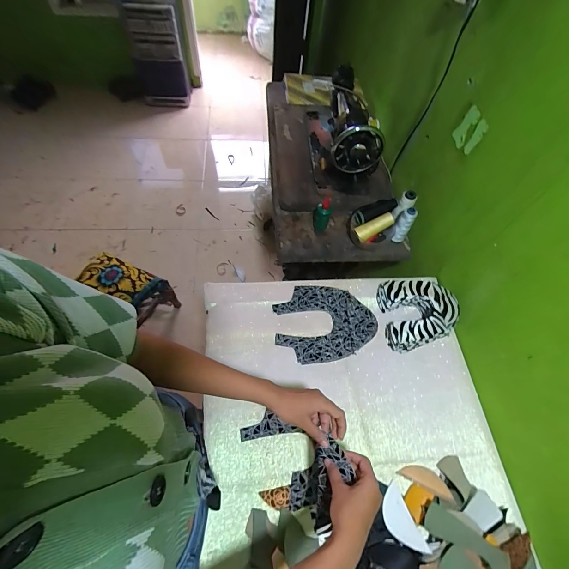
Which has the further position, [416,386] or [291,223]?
[291,223]

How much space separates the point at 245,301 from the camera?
0.760 meters

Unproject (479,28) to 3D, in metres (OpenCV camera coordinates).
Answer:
(0.402, -0.527, 0.634)

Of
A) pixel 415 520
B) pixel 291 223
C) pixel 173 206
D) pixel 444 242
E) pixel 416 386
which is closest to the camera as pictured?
pixel 415 520

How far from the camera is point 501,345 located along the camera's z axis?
63.1cm

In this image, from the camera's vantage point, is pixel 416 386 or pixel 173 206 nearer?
pixel 416 386

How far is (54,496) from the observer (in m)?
0.191

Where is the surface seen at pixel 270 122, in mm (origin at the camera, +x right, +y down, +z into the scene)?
(-51, -605, 1149)

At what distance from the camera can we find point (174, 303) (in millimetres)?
1512

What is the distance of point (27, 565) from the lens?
6.77 inches

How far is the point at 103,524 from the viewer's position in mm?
212

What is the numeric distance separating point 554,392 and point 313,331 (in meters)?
0.444

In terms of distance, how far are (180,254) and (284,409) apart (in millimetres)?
1380

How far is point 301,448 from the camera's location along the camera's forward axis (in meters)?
0.612

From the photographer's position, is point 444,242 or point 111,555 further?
point 444,242

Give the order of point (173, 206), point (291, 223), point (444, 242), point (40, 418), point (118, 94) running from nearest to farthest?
point (40, 418) → point (444, 242) → point (291, 223) → point (173, 206) → point (118, 94)

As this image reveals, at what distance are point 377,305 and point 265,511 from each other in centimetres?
50.3

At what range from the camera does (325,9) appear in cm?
176.7

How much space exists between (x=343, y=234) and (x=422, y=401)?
48.9 cm

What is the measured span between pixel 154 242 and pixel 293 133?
102.1cm

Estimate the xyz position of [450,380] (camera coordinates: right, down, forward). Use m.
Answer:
(0.374, 0.216, 0.694)

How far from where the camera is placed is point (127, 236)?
5.482 ft

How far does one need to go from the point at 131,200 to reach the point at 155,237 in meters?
0.302
